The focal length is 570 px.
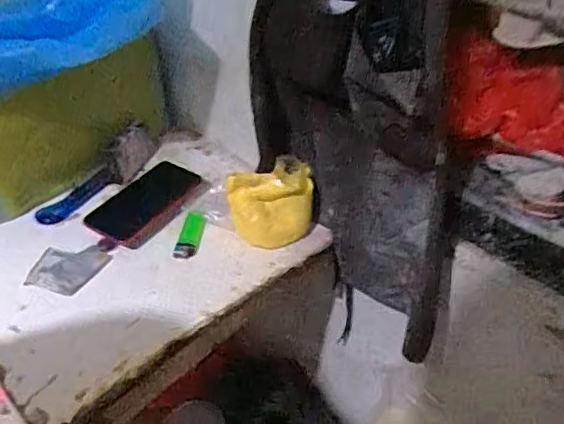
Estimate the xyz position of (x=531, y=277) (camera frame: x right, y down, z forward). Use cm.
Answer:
(26.0, 6.8, 59.5)

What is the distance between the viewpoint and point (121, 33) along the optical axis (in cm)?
96.5

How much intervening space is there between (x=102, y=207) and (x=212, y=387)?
0.398m

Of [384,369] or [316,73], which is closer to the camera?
[316,73]

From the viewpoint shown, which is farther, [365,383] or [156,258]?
[365,383]

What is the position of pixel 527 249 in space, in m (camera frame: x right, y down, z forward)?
(0.255, 0.039, 0.591)

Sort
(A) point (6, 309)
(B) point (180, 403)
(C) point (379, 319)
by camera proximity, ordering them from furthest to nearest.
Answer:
1. (B) point (180, 403)
2. (C) point (379, 319)
3. (A) point (6, 309)

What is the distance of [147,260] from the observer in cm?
69.0

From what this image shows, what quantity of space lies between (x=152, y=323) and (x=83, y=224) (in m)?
0.184

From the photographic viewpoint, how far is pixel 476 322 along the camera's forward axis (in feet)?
2.219

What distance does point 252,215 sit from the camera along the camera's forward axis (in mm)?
692

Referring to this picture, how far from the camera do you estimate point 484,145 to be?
0.639m

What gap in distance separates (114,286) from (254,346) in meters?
0.324

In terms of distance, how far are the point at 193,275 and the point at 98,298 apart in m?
0.109

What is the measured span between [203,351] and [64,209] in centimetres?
28.0

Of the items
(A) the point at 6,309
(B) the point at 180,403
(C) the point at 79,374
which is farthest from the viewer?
(B) the point at 180,403

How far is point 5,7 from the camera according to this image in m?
0.845

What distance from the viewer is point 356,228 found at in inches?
27.44

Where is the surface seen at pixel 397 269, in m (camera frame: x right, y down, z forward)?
(0.139, 0.069, 0.685)

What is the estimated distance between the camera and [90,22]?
0.965 m

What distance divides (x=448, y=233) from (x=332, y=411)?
415 mm

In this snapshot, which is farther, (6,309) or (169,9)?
(169,9)

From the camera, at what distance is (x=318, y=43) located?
516 millimetres
